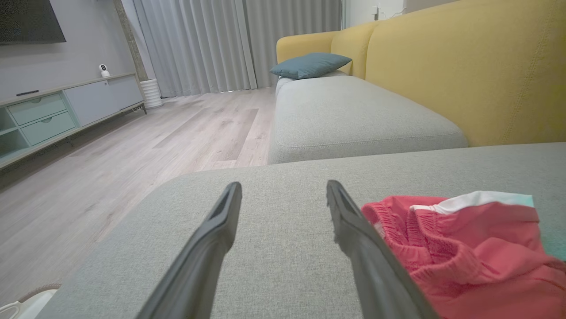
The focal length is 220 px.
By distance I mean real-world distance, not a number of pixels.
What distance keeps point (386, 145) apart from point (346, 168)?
260mm

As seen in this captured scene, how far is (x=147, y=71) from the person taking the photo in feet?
10.750

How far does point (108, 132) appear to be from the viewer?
7.128ft

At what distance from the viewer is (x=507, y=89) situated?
500 millimetres

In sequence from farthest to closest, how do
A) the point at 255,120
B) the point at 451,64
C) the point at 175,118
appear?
the point at 175,118 → the point at 255,120 → the point at 451,64

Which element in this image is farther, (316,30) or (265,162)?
(316,30)

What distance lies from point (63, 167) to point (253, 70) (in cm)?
275.0

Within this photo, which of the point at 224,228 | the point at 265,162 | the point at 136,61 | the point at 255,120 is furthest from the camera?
the point at 136,61

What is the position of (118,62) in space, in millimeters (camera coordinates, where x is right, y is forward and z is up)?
(-2117, 2692, 1374)

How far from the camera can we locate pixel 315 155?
58.7 cm

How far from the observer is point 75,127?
70.32 inches

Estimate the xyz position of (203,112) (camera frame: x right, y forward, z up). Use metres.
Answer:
(-0.929, 2.503, 0.663)

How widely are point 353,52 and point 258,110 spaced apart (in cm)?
107.8

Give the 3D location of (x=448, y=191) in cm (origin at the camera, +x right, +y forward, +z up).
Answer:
(22.7, 29.0, -3.1)

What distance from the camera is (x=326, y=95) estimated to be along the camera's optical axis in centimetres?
92.3

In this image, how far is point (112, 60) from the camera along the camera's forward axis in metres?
2.590

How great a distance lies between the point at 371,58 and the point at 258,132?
3.065ft

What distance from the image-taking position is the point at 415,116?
24.98 inches

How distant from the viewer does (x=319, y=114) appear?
0.714 metres

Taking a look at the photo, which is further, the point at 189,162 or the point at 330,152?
the point at 189,162

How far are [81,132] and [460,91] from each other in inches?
124.97

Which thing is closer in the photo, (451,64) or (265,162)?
(451,64)

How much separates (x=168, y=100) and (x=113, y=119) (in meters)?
0.957
